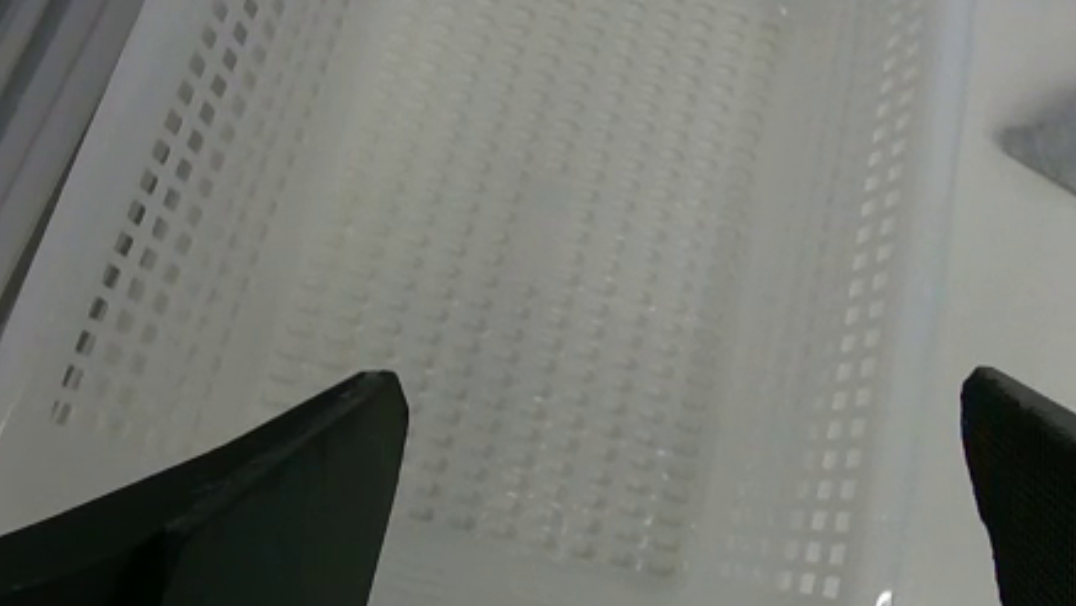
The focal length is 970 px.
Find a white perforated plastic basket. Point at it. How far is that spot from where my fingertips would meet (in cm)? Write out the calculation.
Where the fingertips would meet: pixel (673, 394), depth ≈ 14.9 cm
White perforated plastic basket: pixel (538, 89), depth ≈ 42.0 cm
Forward = object depth - fingertip depth = 42.0 - 14.9 = 27.1 cm
Right of the fingertips ≈ -5.7 cm
Down from the fingertips ≈ -9.8 cm
Distance = √(forward² + right² + down²) = √(27.1² + (-5.7)² + (-9.8)²) = 29.4 cm
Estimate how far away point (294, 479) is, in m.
0.11
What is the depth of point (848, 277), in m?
0.35
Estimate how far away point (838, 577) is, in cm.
29.7
